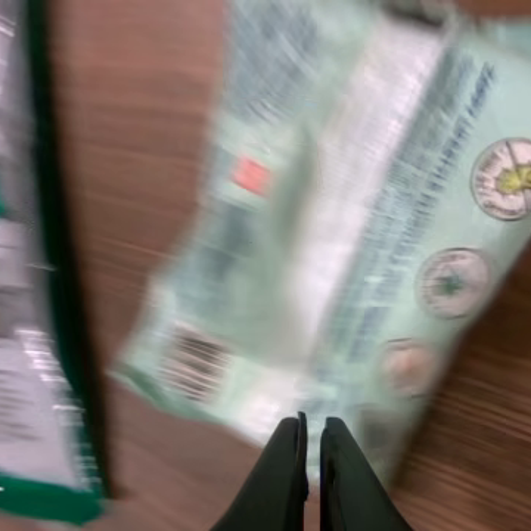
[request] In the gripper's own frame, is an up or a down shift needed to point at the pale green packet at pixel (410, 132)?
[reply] up
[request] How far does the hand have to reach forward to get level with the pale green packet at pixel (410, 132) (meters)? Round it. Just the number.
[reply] 0.04
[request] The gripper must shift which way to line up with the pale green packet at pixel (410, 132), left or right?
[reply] right
